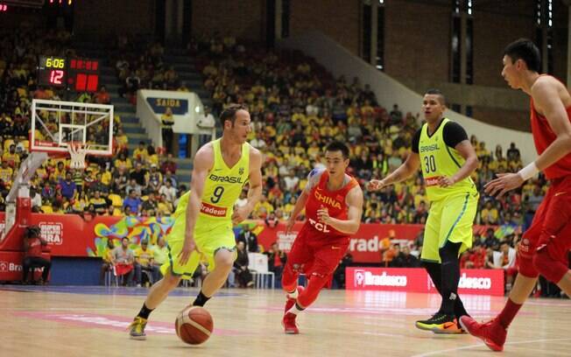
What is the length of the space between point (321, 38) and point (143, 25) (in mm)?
7016

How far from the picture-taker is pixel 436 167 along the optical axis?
972 centimetres

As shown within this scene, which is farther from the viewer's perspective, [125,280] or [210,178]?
[125,280]

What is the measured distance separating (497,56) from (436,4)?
12.3ft

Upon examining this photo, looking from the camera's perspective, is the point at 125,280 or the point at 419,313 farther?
the point at 125,280

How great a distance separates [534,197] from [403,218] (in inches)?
183

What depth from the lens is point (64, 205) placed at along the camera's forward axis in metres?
23.5

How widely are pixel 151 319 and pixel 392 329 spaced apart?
265cm

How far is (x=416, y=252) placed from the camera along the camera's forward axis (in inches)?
1012

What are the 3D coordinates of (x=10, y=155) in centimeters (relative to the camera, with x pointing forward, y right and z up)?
(2378, -685, 58)

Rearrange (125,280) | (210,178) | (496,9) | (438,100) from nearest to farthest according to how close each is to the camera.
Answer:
(210,178) < (438,100) < (125,280) < (496,9)

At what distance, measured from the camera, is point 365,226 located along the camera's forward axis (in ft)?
86.0

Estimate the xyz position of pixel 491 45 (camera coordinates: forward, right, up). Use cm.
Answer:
(4241, 917, 594)

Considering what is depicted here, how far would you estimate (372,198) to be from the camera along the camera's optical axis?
28.4m

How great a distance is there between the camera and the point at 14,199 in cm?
2183

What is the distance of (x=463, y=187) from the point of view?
9.59m

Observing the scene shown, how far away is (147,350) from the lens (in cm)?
716

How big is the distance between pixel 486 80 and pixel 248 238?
20.8 meters

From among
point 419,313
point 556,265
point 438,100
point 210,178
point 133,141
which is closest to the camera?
point 556,265

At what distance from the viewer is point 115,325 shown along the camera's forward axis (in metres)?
9.47

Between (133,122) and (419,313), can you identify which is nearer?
(419,313)

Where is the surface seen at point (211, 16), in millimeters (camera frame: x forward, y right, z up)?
(37375, -2900, 6366)

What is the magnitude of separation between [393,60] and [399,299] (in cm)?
2349
